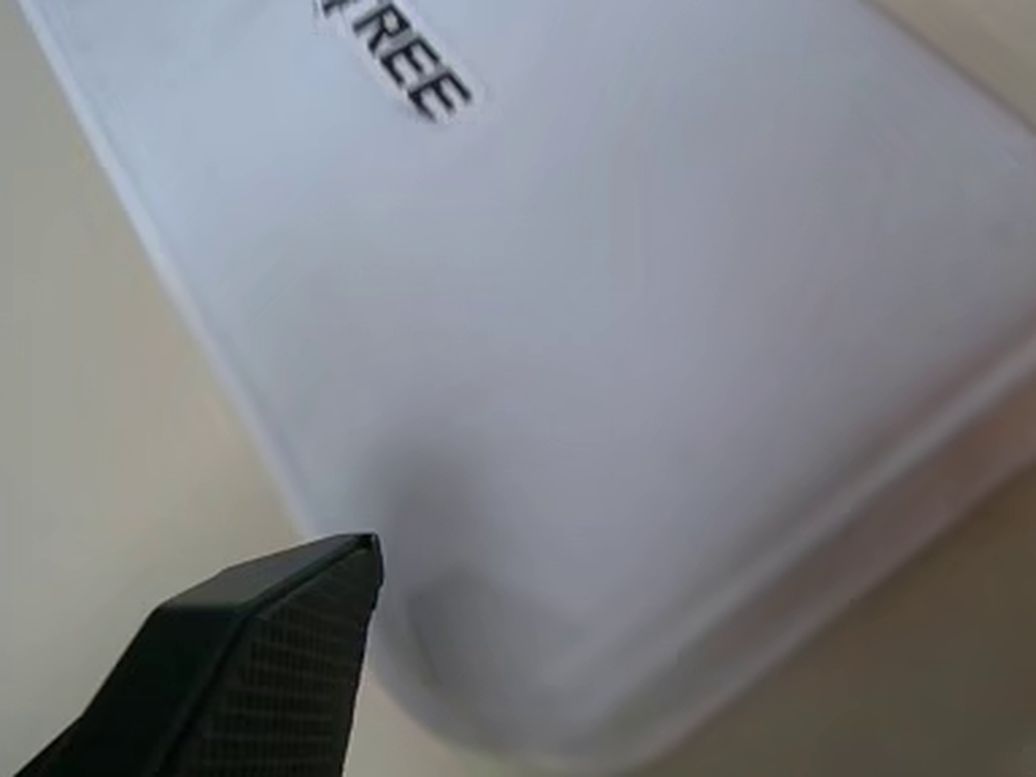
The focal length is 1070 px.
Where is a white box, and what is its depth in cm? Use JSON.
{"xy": [651, 295], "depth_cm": 10.9}
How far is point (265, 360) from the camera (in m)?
0.121
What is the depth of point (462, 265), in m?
0.118
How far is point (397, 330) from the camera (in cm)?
11.7
